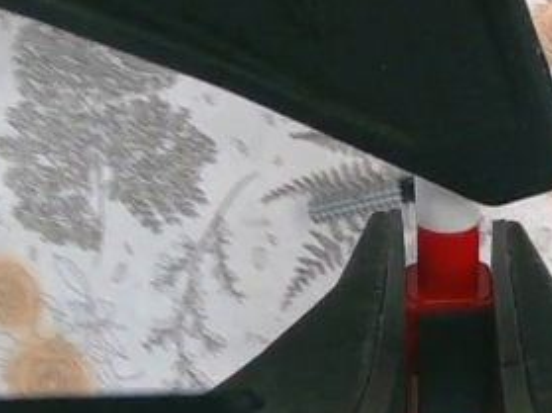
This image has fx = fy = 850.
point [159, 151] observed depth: 34.3 cm.
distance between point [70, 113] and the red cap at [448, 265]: 25.8 cm.
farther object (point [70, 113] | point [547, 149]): Point [70, 113].
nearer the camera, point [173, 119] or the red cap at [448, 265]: The red cap at [448, 265].
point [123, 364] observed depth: 37.4 cm.
